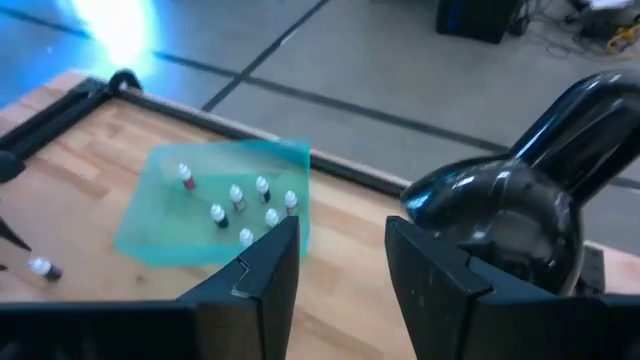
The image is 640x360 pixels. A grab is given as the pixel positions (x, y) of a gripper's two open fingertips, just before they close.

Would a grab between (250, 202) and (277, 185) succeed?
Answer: Yes

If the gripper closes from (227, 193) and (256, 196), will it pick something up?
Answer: No

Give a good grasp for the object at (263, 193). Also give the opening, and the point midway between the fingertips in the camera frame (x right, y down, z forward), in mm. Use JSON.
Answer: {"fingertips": [[252, 197], [276, 190]], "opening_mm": 38, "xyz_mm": [-86, 25, 519]}

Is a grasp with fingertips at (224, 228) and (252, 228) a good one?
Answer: No

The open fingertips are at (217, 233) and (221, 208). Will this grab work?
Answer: Yes

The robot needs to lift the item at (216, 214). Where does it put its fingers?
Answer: [[211, 234], [230, 207]]

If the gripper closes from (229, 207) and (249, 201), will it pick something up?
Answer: Yes

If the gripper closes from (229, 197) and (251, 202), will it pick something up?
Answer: Yes

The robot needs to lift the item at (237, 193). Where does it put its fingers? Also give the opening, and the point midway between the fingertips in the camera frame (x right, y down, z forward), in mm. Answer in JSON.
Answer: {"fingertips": [[224, 208], [253, 196]], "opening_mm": 49, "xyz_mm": [-124, 38, 511]}

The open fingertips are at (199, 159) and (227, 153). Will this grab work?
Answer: No

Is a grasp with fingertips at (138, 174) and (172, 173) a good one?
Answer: Yes

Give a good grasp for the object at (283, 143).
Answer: [[174, 273], [183, 244]]

